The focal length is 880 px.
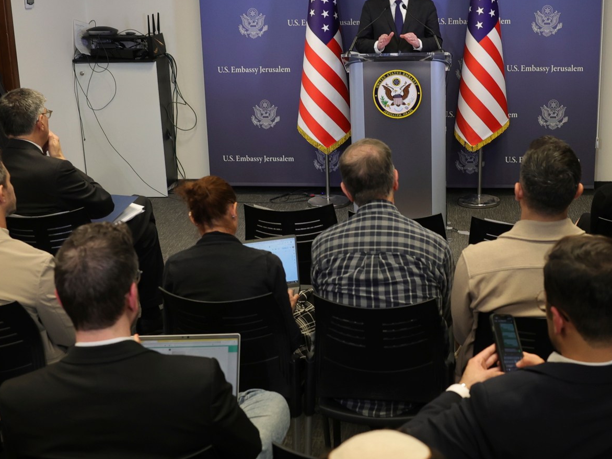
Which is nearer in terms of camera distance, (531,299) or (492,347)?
(492,347)

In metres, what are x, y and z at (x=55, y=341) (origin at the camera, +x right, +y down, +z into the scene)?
(-0.85, 0.38, 3.09)

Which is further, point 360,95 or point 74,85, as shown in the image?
point 74,85

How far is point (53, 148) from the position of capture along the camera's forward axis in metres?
4.72

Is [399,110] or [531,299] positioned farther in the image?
[399,110]

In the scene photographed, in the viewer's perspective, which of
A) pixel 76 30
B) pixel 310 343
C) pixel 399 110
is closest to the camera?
pixel 310 343

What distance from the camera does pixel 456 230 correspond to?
21.5ft

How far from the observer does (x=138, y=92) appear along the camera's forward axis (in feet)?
24.4

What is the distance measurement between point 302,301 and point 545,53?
4397 mm

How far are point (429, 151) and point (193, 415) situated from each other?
464 centimetres

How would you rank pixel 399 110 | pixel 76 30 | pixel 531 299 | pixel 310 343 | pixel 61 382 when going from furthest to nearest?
1. pixel 76 30
2. pixel 399 110
3. pixel 310 343
4. pixel 531 299
5. pixel 61 382

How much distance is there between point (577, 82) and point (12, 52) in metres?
4.41

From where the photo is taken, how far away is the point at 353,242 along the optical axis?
9.63ft

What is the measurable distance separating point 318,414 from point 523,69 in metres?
4.35

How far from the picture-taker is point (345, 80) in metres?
7.19

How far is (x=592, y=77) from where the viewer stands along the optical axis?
7074mm

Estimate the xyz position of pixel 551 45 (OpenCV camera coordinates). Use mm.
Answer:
(2014, -1507, 7068)

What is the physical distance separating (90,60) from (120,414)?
6.00m

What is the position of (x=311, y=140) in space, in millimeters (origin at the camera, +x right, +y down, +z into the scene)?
(47, -722, 7184)

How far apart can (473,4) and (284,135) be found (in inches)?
77.6

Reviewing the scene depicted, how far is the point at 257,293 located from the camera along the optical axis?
2.97 m

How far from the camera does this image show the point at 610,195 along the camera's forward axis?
12.3ft

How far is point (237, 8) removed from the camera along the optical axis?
7401mm
